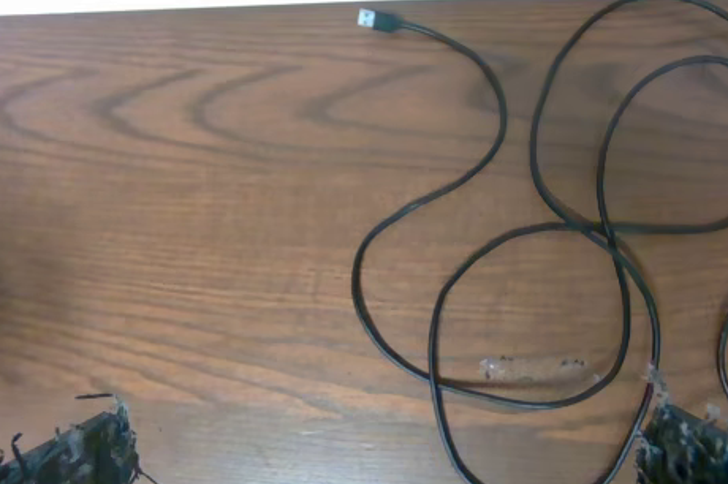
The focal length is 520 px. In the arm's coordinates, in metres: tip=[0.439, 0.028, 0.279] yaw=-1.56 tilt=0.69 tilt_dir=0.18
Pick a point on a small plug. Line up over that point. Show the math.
Small plug: pixel (383, 21)
Where the gripper would land: (431, 418)
Offset right in the image: about -0.032 m
Offset up in the image: about 0.317 m
Image right, in the arm's axes = (cos(yaw), sin(yaw)) = (cos(-1.56), sin(-1.56)) = (0.011, -1.000)
Image up, in the arm's axes = (-sin(yaw), cos(yaw)) = (1.000, 0.011)
Move = offset right * image right + offset up * image up = -0.032 * (0.011, -1.000) + 0.317 * (1.000, 0.011) = (0.317, 0.035) m
New position = tip + move = (0.439, 0.028) + (0.317, 0.035) = (0.756, 0.063) m
Length of the move = sqrt(0.317^2 + 0.035^2) = 0.319 m
Lined up before the move (within 0.02 m)? 0.319 >= 0.02, so no
